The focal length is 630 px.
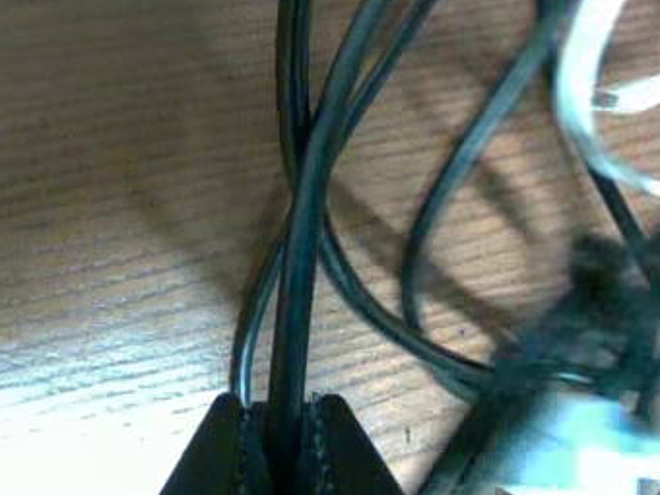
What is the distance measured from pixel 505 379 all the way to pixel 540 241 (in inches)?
1.62

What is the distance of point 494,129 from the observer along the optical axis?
18.0 cm

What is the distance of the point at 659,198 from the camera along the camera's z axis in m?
0.204

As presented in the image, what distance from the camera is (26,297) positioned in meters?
0.140

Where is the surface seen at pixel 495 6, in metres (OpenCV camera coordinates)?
(0.046, -0.068, 0.177)

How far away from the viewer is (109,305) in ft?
0.481

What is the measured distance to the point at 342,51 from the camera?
15.8 centimetres

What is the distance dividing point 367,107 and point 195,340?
74 millimetres

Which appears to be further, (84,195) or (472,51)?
(472,51)

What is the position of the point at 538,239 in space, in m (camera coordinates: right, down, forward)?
(0.060, -0.003, 0.189)

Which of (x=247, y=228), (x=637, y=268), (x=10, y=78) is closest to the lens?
(x=10, y=78)

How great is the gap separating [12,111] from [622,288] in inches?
7.05

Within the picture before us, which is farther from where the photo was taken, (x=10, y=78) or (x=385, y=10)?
(x=385, y=10)

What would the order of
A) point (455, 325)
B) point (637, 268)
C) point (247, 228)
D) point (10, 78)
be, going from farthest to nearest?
1. point (637, 268)
2. point (455, 325)
3. point (247, 228)
4. point (10, 78)

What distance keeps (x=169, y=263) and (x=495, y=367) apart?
98mm

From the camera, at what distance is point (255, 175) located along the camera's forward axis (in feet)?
0.513

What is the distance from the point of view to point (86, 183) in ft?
0.466

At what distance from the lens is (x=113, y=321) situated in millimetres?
147

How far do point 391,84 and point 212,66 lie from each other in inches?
1.90

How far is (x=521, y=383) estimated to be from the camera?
19.0 cm

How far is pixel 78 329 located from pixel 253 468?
0.080 metres

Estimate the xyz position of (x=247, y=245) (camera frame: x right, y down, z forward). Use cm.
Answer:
(-2.1, -0.1, 15.7)
